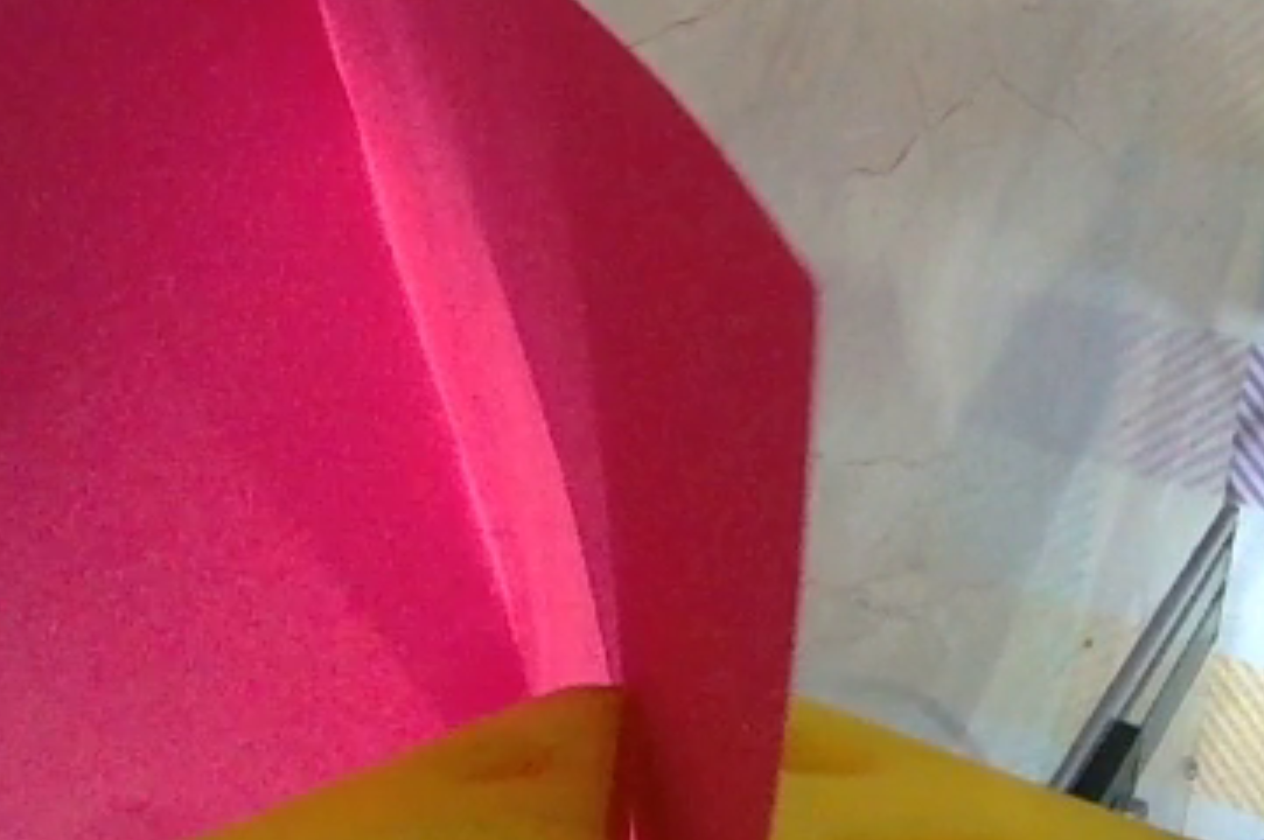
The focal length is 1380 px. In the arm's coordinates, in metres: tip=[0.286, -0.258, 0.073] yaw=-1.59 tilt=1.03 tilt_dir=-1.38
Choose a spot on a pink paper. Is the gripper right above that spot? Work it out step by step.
Pink paper: at (162, 341)
Spot straight below the gripper: (137, 559)
Offset right in the picture: about 0.005 m
Offset up in the picture: about 0.019 m
Picture right, in the arm's axes = (cos(yaw), sin(yaw)) = (cos(-1.59), sin(-1.59)) = (-0.019, -1.000)
Picture up, in the arm's axes = (-sin(yaw), cos(yaw)) = (1.000, -0.019)
Move = offset right * picture right + offset up * picture up = 0.005 * (-0.019, -1.000) + 0.019 * (1.000, -0.019) = (0.019, -0.005) m
Goal = tip + move = (0.286, -0.258) + (0.019, -0.005) = (0.305, -0.263) m
Length of the move = sqrt(0.019^2 + (-0.005)^2) = 0.01965 m
Lined up (within 0.02 m)? 0.01965 < 0.02, so yes
